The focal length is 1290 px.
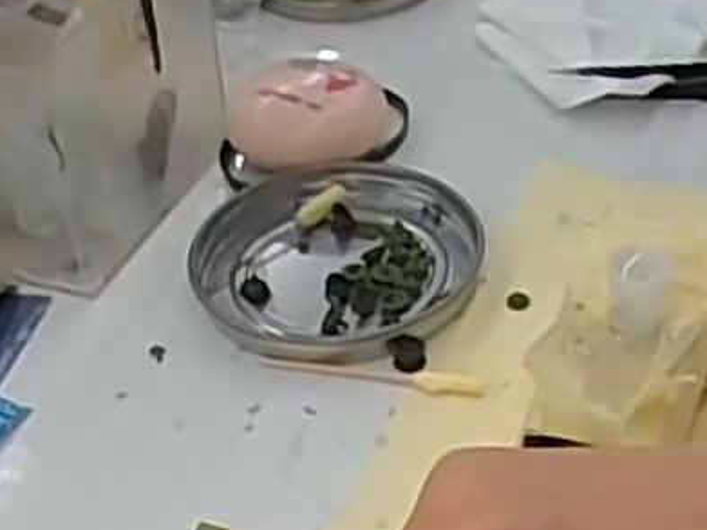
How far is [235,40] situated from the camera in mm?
467

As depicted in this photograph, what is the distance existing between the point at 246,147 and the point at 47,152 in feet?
0.251

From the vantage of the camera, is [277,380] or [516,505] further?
[277,380]

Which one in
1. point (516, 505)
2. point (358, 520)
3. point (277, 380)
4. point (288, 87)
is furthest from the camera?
point (288, 87)

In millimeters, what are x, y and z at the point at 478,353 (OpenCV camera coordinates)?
(32, 23, 334)

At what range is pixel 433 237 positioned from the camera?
1.233 feet

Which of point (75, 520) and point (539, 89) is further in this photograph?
point (539, 89)

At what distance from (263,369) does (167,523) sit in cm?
5.3

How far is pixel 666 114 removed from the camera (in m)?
0.416

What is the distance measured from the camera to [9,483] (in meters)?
0.313

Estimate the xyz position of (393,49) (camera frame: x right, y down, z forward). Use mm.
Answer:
(14, -74, 459)

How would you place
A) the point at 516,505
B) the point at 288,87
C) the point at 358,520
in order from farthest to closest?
the point at 288,87 → the point at 358,520 → the point at 516,505

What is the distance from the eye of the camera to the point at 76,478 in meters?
0.313

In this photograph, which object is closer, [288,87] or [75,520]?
[75,520]

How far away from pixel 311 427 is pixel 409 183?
0.095 meters

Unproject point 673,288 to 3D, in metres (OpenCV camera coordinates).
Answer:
(0.074, 0.005, 0.295)

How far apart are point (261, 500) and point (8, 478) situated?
63 millimetres

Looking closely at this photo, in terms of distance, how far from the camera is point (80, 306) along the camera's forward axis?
364mm

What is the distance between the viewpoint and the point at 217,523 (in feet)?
0.971

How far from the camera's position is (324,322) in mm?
346

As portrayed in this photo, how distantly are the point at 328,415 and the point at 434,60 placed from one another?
0.172 metres

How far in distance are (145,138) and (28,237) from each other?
4.8 centimetres

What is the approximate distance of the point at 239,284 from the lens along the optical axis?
362 millimetres
